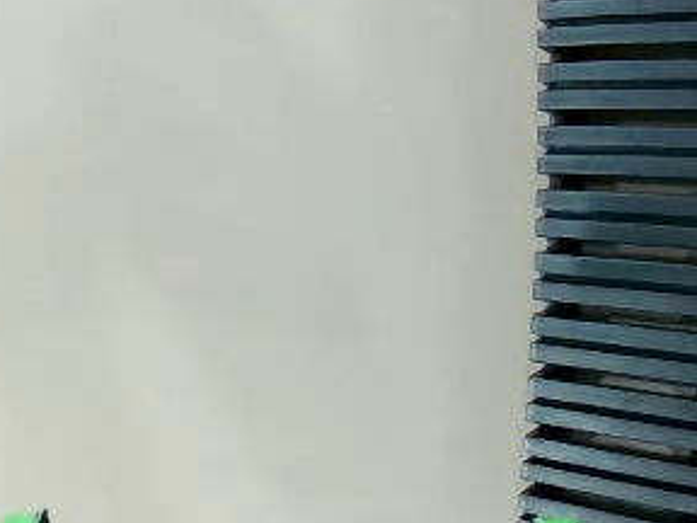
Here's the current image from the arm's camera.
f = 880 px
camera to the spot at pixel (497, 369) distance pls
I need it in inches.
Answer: 9.7 inches.
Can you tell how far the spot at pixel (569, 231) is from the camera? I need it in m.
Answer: 0.207 metres.
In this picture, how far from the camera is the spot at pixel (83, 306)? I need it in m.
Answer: 0.355 metres.
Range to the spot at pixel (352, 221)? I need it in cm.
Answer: 27.3 centimetres.
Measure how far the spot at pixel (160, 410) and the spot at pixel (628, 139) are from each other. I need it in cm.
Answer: 21.1 centimetres.
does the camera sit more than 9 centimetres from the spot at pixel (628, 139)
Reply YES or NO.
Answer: YES.
